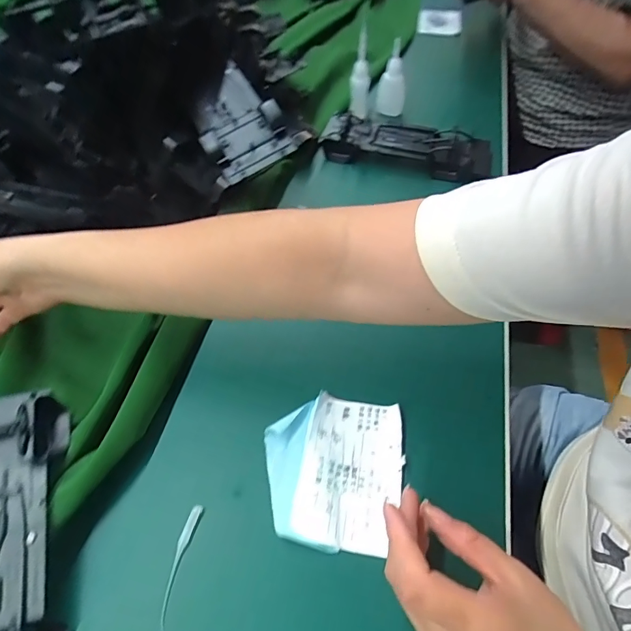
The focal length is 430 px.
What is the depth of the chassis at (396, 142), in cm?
51.6
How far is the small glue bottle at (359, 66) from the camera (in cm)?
54.2
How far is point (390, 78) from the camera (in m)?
0.54
